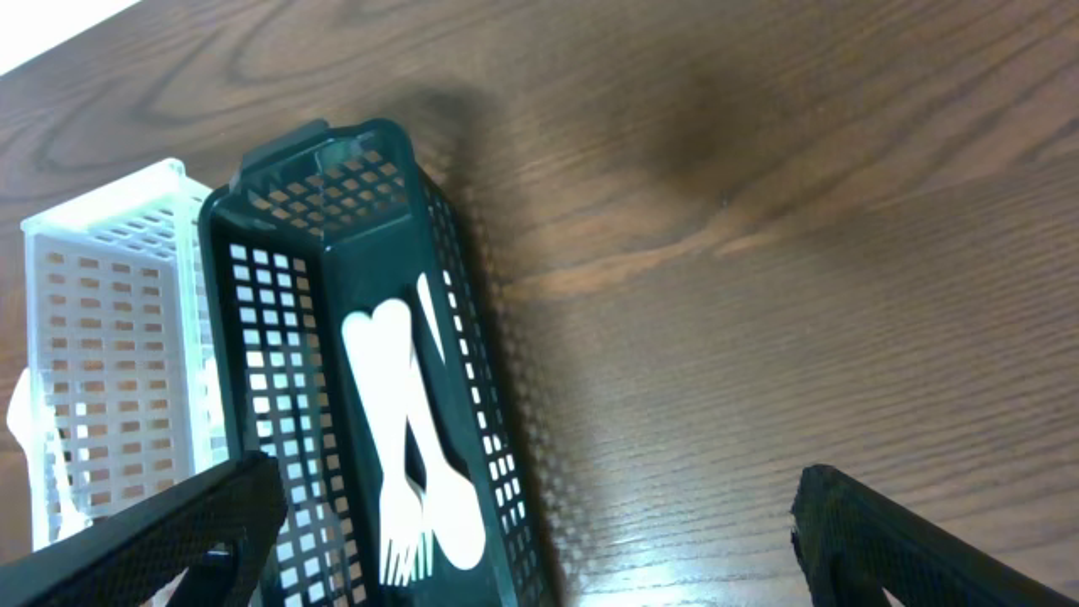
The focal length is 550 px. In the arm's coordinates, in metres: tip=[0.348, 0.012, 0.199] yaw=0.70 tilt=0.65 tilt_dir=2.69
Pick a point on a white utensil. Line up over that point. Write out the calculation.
White utensil: pixel (376, 336)
Spot straight below the gripper: (651, 425)
Gap right in the image ≈ -0.157 m
Gap up in the image ≈ 0.049 m
Image right, in the arm's axes = (cos(yaw), sin(yaw)) = (cos(0.70), sin(0.70)) = (0.765, 0.644)
Image up, in the arm's axes = (-sin(yaw), cos(yaw)) = (-0.644, 0.765)
Move = gap right × image right + gap up × image up = -0.157 × (0.765, 0.644) + 0.049 × (-0.644, 0.765) = (-0.152, -0.064) m
Goal = tip + move = (0.348, 0.012) + (-0.152, -0.064) = (0.196, -0.052) m
Distance to move = √((-0.152)² + (-0.064)²) = 0.165 m
Lined up already (within 0.02 m)? 0.165 ≥ 0.02, so no
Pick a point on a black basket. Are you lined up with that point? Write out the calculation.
Black basket: pixel (327, 221)
Spot straight below the gripper: (651, 425)
Gap right in the image ≈ -0.185 m
Gap up in the image ≈ 0.117 m
Image right, in the arm's axes = (cos(yaw), sin(yaw)) = (cos(0.70), sin(0.70)) = (0.765, 0.644)
Image up, in the arm's axes = (-sin(yaw), cos(yaw)) = (-0.644, 0.765)
Move = gap right × image right + gap up × image up = -0.185 × (0.765, 0.644) + 0.117 × (-0.644, 0.765) = (-0.217, -0.030) m
Goal = tip + move = (0.348, 0.012) + (-0.217, -0.030) = (0.131, -0.018) m
Distance to move = √((-0.217)² + (-0.030)²) = 0.219 m
Lined up (within 0.02 m)? 0.219 ≥ 0.02, so no
